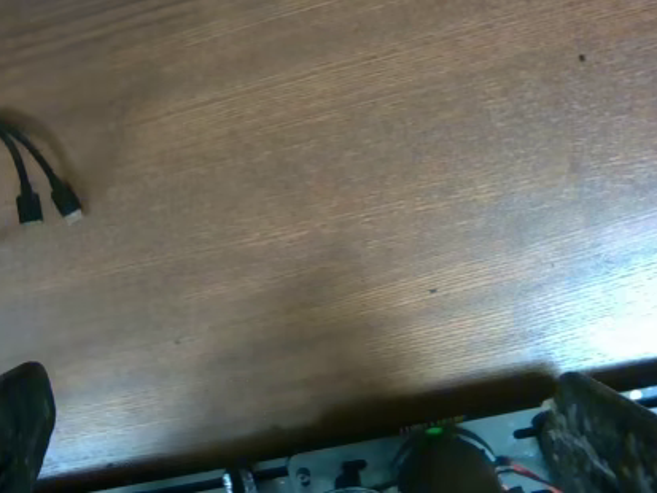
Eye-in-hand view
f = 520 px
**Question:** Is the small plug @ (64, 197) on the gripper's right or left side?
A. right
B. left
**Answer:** B

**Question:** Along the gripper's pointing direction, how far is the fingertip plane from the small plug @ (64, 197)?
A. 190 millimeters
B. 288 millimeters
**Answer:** B

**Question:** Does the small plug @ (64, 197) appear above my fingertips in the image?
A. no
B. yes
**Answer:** B

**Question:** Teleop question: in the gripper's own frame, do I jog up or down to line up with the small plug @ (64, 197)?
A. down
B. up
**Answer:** A

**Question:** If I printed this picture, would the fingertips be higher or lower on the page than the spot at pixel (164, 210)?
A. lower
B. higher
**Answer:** A

